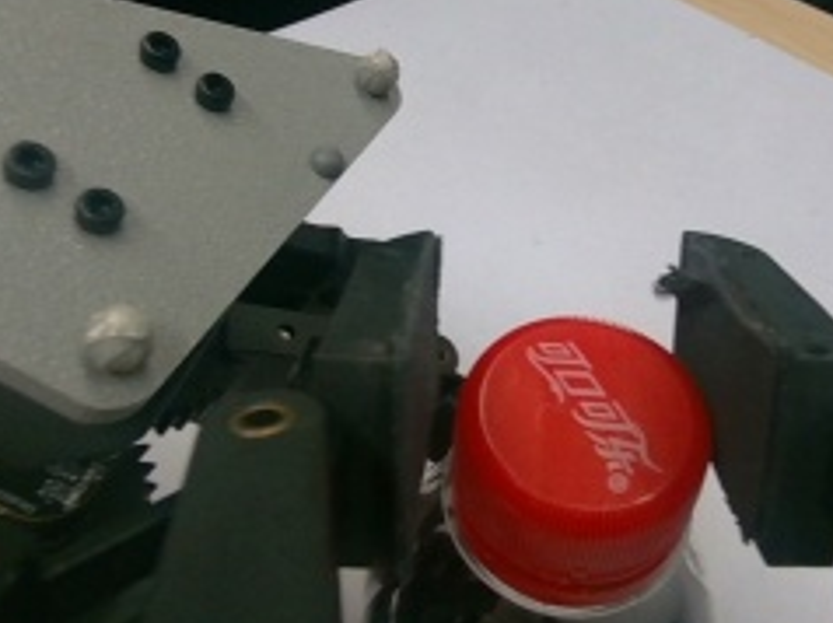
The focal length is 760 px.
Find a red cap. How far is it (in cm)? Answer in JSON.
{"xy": [579, 453], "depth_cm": 8.0}
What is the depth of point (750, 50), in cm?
46.9
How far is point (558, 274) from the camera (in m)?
0.343
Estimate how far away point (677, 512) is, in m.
0.079
